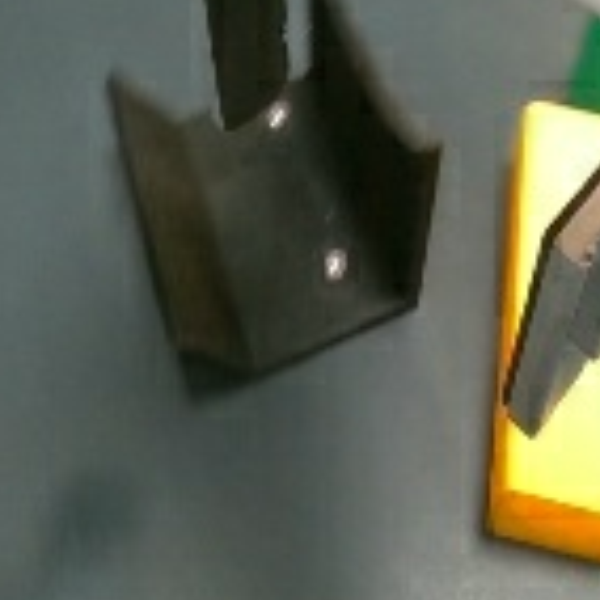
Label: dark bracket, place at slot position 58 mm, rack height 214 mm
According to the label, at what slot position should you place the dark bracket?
58 mm

distance from the point located at (264,213) to pixel (580,547)? Answer in a sentence.
The point located at (264,213) and pixel (580,547) are 6.8 inches apart.

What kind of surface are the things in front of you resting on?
They're on a plain, smooth, grey-blue surface.

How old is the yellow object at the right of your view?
I can't tell its age from a photo.

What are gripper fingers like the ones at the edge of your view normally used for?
They're normally used for grasping and holding objects.

Is the point located at (264,213) out past 8 inches from the camera? (yes/no)
Yes

